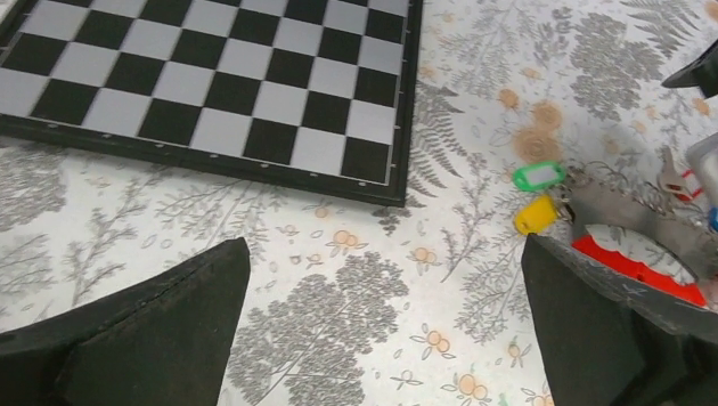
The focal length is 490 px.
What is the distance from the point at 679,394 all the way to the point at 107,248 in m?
0.338

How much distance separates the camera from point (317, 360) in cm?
32.0

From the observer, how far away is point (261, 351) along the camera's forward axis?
0.318 meters

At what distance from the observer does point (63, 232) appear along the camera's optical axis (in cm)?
33.4

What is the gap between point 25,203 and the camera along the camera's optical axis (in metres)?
0.338

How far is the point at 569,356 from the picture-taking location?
4.34 inches

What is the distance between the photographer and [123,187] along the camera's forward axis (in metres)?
0.353

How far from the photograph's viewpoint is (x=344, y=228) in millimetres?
363

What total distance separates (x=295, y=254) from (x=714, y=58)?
11.64 inches

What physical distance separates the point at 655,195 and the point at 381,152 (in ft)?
0.840

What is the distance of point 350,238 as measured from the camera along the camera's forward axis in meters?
0.360

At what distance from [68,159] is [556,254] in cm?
34.9

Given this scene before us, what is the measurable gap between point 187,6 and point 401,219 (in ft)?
0.817

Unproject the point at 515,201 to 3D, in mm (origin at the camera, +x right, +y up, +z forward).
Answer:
(129, 2, 395)

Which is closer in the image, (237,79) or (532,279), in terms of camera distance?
(532,279)

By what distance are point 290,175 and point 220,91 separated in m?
0.088

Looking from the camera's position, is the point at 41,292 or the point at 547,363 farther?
the point at 41,292

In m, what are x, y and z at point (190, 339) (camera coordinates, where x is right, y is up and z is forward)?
(-0.037, -0.030, 0.111)

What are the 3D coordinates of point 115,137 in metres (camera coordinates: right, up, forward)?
(-0.166, 0.045, 0.345)

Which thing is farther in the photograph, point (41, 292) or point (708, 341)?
point (41, 292)

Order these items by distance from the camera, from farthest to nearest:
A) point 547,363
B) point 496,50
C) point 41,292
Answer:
point 496,50 > point 41,292 > point 547,363

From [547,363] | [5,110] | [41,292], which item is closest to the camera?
[547,363]

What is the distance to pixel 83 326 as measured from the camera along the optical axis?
82 millimetres
